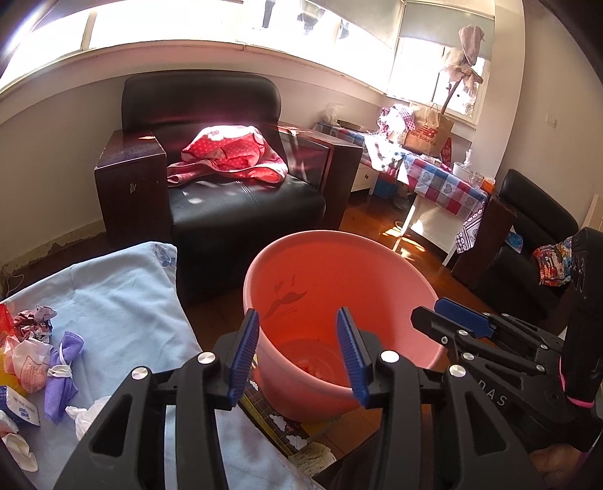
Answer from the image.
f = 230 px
Let me know the depth of pixel (308, 308). Reply in plain English. -> Maybe 37.8 centimetres.
Let me know the depth of pixel (478, 218). Reply in plain English. -> Maybe 96.1 centimetres.
Let me know the depth of pixel (462, 356). Reply in plain English. -> Maybe 8.8 centimetres.
Let me know the depth of pixel (467, 339). Reply in plain English. -> Maybe 10.5 centimetres.
Let me know the depth of pixel (376, 116). Reply in plain English. -> Maybe 190.8 centimetres.
